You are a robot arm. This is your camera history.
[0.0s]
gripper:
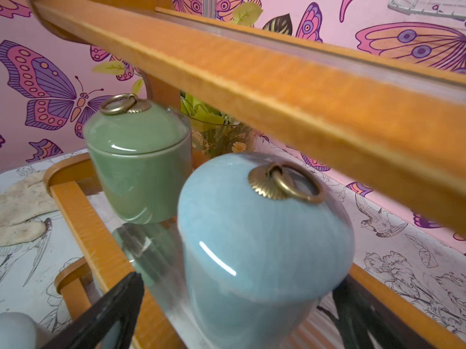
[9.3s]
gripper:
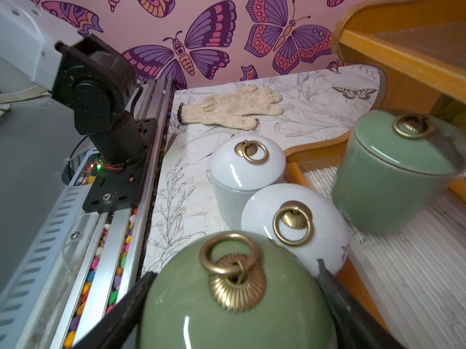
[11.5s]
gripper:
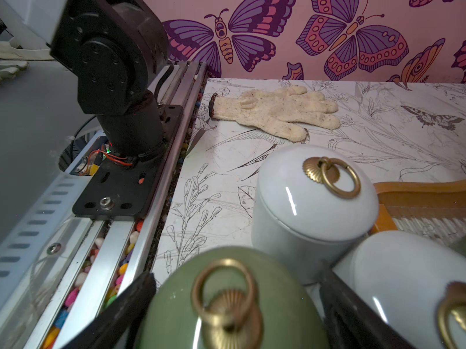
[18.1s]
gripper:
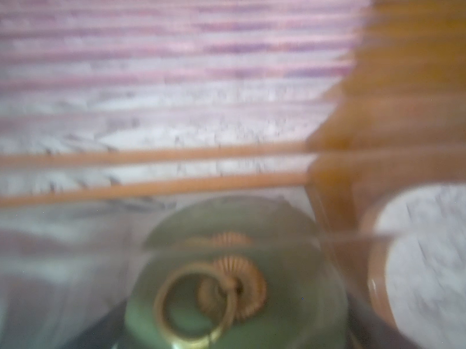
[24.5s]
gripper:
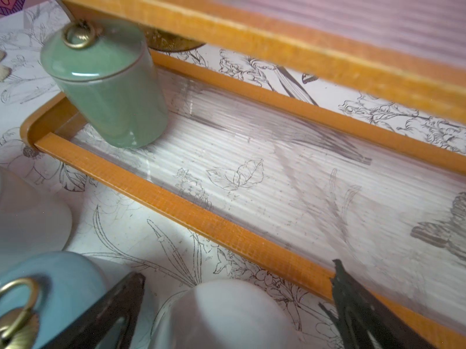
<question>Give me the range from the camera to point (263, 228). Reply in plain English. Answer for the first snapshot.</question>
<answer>It's 7.3 centimeters away.</answer>
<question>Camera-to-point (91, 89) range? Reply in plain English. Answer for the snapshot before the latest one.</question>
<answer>It's 25.8 centimeters away.</answer>
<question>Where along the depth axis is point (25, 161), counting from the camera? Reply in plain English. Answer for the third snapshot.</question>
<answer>I'd estimate 24.6 centimeters.</answer>
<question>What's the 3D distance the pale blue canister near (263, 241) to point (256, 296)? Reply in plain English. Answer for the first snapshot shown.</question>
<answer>Around 1.7 centimeters, point to point.</answer>
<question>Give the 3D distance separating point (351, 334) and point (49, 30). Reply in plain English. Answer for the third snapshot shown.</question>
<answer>Roughly 24.4 centimeters.</answer>
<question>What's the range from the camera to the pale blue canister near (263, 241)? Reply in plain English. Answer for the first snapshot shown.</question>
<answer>The pale blue canister near (263, 241) sits about 7.1 centimeters away.</answer>
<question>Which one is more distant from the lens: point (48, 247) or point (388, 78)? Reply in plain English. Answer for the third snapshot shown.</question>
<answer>It would be point (388, 78).</answer>
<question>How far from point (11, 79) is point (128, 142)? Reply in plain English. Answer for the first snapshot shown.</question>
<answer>Roughly 50.1 centimeters in a straight line.</answer>
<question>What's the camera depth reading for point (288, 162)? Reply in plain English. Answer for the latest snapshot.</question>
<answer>23.1 centimeters.</answer>
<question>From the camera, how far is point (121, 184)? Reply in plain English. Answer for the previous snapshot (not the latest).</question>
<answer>Maybe 19.3 centimeters.</answer>
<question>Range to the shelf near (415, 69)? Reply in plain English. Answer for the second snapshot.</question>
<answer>Approximately 10.9 centimeters.</answer>
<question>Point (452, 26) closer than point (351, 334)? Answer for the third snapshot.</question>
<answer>no</answer>
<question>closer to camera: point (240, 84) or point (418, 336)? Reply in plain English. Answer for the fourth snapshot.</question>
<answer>Point (418, 336) is closer.</answer>
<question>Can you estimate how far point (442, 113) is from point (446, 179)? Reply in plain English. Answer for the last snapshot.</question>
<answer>The distance is about 24.6 centimeters.</answer>
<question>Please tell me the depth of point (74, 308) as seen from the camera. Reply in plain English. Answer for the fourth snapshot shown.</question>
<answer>About 14.5 centimeters from the camera.</answer>
